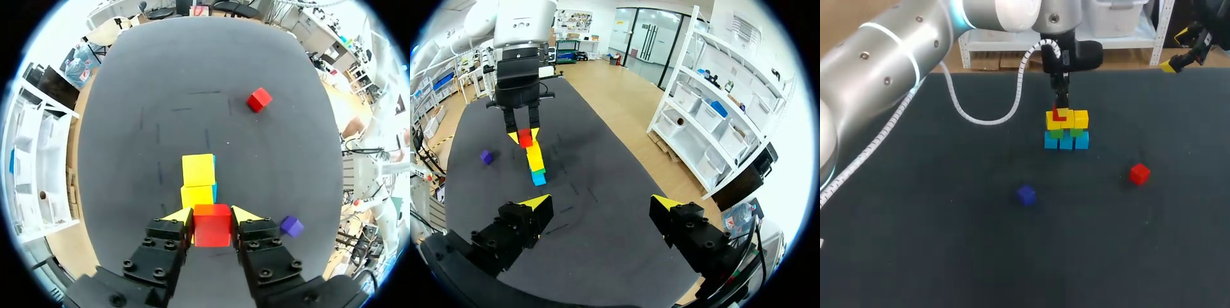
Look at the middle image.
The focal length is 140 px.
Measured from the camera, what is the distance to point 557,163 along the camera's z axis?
0.36m

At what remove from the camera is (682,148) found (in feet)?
4.55

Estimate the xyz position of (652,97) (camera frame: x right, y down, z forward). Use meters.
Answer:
(0.895, -1.028, 2.429)

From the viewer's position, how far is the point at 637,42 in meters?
2.61

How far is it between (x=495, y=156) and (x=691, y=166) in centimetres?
158.3

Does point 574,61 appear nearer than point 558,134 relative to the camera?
No

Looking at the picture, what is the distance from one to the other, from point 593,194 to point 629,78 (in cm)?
318.4

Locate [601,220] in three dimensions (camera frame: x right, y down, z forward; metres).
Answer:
(-0.011, 0.168, 0.287)

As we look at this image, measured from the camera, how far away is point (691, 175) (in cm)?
135.8

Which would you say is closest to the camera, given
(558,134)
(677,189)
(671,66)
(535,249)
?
(535,249)

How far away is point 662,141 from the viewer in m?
1.56

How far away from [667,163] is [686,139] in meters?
0.43

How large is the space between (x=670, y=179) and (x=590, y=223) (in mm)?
1226

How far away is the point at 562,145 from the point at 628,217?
0.934 ft

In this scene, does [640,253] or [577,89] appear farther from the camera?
[577,89]

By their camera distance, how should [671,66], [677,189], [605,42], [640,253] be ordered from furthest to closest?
[605,42]
[671,66]
[677,189]
[640,253]

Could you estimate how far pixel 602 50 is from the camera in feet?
10.46

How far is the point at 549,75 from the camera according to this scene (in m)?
1.90

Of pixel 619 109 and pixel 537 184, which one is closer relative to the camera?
pixel 537 184

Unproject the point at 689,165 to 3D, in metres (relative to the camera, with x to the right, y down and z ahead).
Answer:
(0.908, 0.179, 1.273)

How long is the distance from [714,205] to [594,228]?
1627 millimetres

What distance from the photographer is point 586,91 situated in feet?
6.77

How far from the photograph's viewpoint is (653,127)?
158.5 cm
